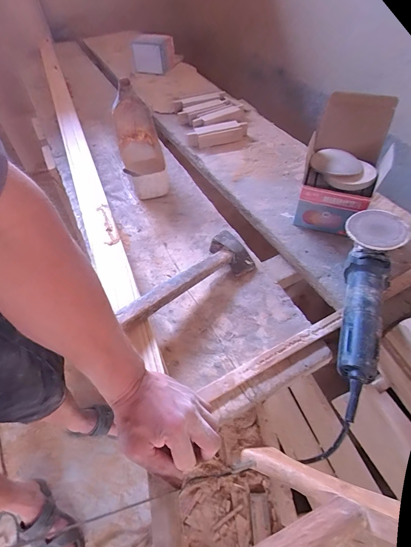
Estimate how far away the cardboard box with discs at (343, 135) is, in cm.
59.0
